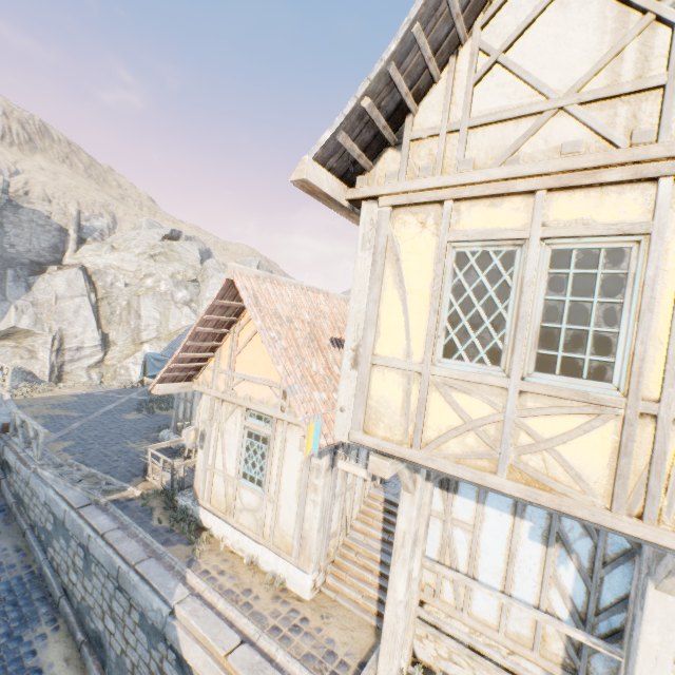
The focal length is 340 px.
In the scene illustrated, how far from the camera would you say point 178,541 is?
784 cm

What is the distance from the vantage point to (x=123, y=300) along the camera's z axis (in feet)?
119

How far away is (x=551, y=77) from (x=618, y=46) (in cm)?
49

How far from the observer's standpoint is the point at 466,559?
17.6ft

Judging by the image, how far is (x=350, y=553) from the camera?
734cm

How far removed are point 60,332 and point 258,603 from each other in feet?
121

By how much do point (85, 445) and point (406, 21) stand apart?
15.1 meters

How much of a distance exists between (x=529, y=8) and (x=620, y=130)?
160 cm

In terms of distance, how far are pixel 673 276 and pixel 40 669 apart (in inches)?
496

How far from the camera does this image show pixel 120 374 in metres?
32.8

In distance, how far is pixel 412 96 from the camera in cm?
376

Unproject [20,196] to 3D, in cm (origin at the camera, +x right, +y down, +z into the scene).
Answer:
(-3043, -1352, 3241)

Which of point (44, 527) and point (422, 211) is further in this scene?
point (44, 527)

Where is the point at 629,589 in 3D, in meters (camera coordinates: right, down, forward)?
(3.72, 3.21, 4.30)

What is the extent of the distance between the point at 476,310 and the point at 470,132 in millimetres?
1885

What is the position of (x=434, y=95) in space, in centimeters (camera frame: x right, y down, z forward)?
(109, -272, 380)

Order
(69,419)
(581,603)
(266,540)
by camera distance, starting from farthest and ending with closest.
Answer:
1. (69,419)
2. (266,540)
3. (581,603)

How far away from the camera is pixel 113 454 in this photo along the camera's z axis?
11922mm

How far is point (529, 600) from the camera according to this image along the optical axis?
4.88 metres

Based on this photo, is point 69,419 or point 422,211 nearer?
point 422,211

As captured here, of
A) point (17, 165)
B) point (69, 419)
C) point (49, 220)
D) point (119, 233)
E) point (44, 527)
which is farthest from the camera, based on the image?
point (17, 165)

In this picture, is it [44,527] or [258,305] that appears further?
[44,527]

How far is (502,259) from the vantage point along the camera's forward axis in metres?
3.36
